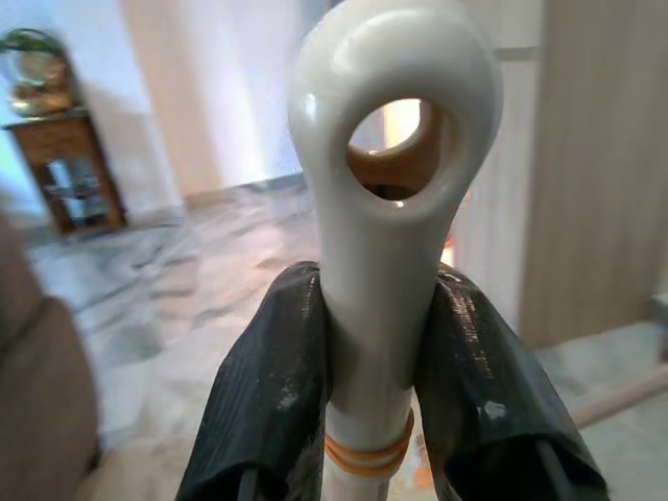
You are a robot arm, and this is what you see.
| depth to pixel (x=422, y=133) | 6 centimetres |
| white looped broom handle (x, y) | (x=392, y=179) |
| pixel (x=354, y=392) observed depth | 9 centimetres |
